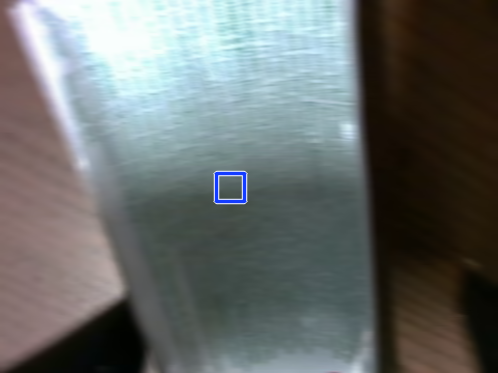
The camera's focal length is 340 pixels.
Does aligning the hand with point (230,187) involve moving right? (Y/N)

N

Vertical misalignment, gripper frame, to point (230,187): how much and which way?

Up by 3.8 cm

